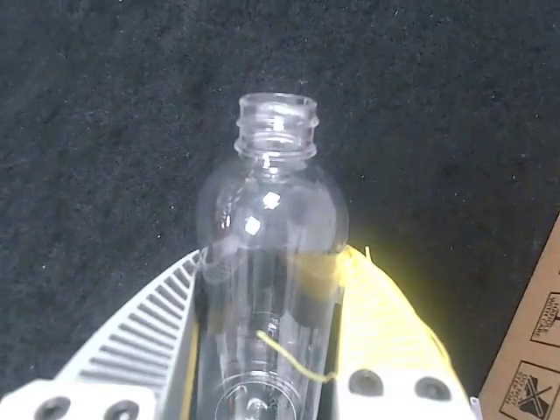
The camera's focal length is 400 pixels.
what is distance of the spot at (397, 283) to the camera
0.177 m

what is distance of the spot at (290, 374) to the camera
0.104 m

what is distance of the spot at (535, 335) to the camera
0.160 m

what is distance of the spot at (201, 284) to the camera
0.115 m

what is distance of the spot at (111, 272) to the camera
0.168 m

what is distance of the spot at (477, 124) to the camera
0.193 m

